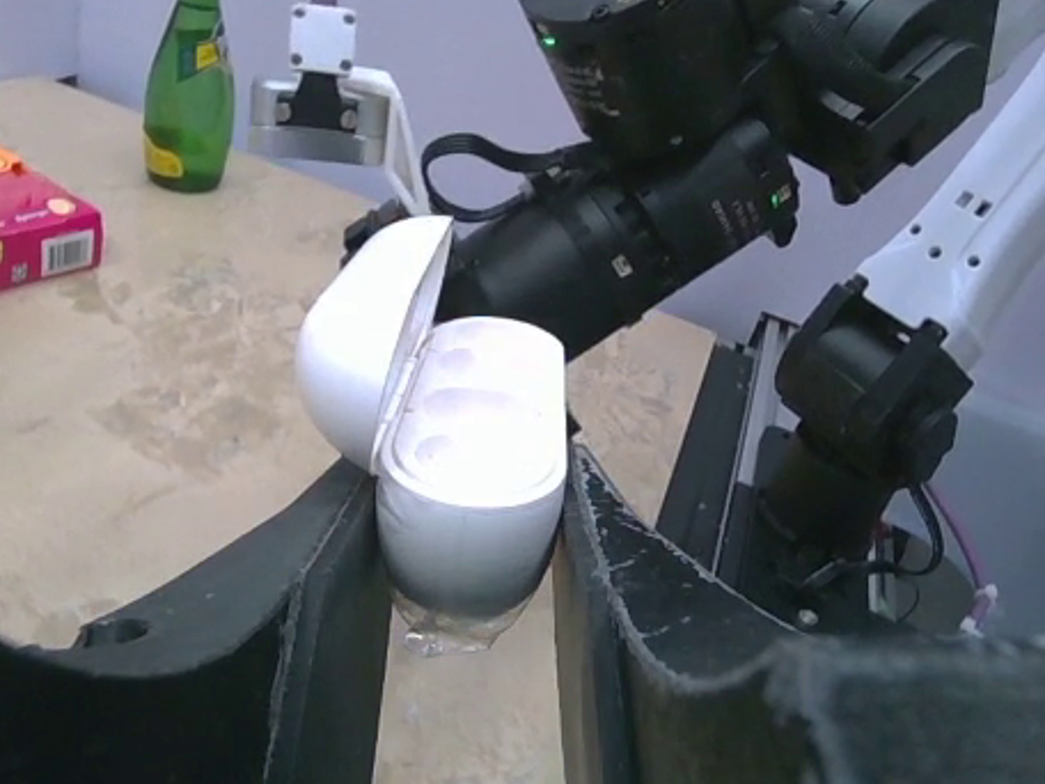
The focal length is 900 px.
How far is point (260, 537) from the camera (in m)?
0.100
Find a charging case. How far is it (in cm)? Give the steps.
Pixel: (450, 411)
Endpoints: (368, 244), (535, 583)
Apparent size = √((535 - 368)² + (583 - 244)²) = 378 px
Actual size ≈ 5.3 cm
Distance from the camera = focal length × actual size / apparent size = 900 × 5.3 / 378 = 12.6 cm
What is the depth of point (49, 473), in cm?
42.8
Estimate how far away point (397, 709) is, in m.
0.365
